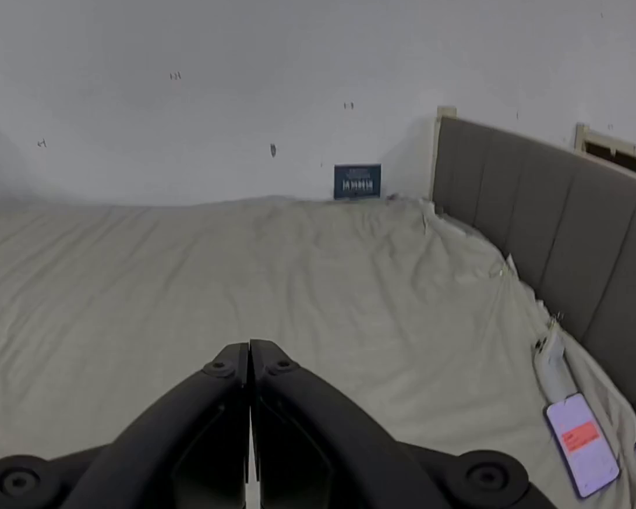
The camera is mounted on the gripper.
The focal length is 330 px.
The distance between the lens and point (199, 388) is 77 mm.
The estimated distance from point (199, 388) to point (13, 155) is 1611 mm.
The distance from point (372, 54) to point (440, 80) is 276 mm.
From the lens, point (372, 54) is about 991 mm away.
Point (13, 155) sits 961 mm from the camera.
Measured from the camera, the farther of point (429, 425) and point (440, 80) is point (440, 80).
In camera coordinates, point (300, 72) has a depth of 996 mm.
